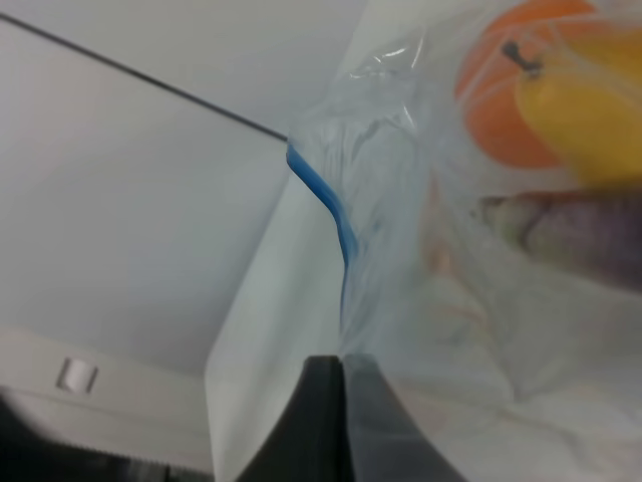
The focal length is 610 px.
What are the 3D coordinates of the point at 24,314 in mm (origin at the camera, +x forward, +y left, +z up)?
(787, 381, -92)

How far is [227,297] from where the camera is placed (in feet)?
2.693

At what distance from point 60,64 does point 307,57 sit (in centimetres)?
26.4

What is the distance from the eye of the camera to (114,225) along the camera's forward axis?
74.5 centimetres

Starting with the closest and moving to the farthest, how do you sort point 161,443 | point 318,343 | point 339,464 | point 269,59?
point 339,464 → point 318,343 → point 269,59 → point 161,443

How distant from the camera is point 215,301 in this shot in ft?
2.699

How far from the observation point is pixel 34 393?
4.312 feet

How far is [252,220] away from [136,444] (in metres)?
0.933

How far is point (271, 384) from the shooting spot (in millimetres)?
557

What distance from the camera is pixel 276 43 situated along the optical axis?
67.8cm

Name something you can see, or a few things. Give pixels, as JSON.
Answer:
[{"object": "clear plastic zip bag", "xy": [441, 230]}]

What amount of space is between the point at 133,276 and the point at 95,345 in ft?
0.404

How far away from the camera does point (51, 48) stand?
64.6cm

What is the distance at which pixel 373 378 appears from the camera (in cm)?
10.6

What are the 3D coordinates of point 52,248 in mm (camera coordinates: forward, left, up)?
(745, 327, -7)

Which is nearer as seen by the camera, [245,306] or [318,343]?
[318,343]

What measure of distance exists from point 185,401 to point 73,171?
84.6 centimetres

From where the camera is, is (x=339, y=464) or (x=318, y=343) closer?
(x=339, y=464)
